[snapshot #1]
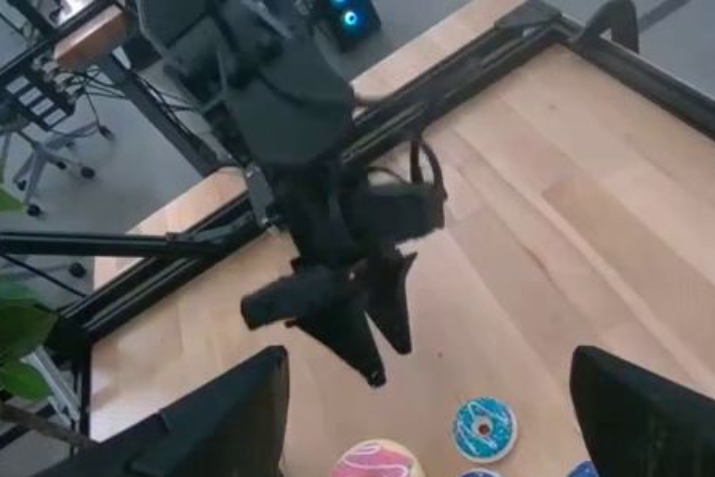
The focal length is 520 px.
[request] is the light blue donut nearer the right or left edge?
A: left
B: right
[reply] B
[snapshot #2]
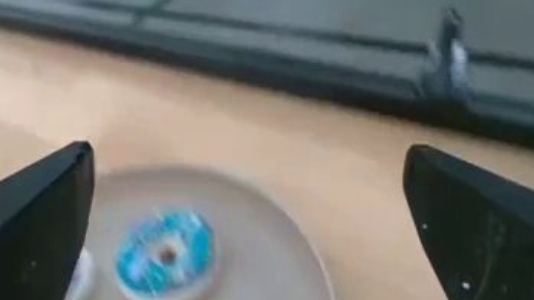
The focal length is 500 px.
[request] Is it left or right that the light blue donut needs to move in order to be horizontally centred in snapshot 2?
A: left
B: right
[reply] B
